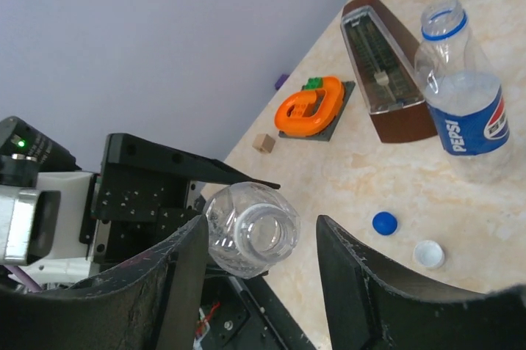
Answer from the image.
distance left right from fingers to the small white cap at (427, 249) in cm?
18.8cm to the right
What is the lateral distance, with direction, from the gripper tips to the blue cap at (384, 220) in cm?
15.2cm to the right
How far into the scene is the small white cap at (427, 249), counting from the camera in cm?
37.0cm
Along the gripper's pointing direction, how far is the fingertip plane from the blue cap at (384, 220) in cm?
14.5cm
